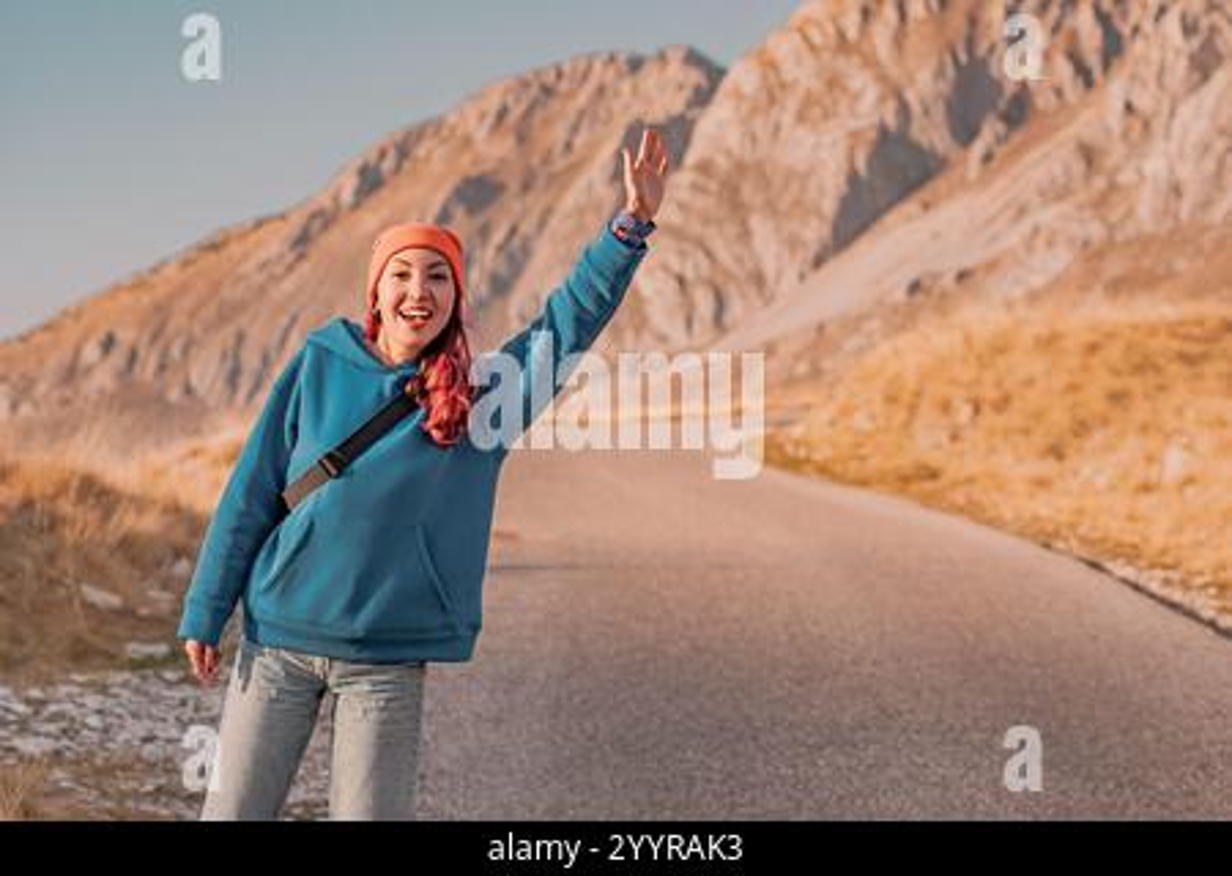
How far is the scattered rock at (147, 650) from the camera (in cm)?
933.6
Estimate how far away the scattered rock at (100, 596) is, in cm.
1014.8
